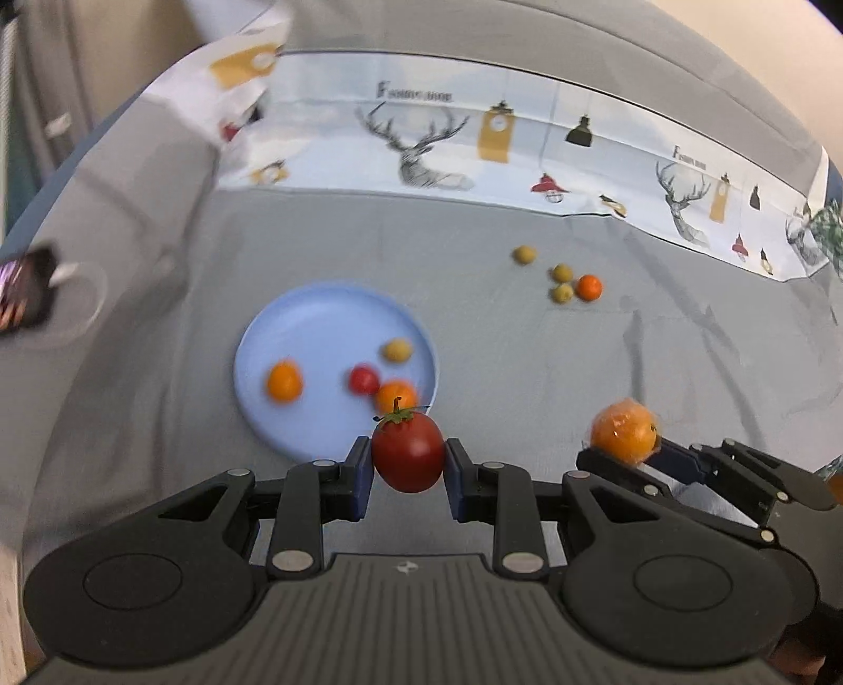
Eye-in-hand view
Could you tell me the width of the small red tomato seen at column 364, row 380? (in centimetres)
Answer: 3.1 centimetres
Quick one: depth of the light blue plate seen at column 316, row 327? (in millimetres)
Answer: 399 millimetres
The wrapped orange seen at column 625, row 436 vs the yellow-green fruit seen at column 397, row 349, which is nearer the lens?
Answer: the wrapped orange
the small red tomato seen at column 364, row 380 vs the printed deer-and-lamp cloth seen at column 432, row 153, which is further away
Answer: the printed deer-and-lamp cloth
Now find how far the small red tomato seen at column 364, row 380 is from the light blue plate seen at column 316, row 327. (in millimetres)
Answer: 84 millimetres
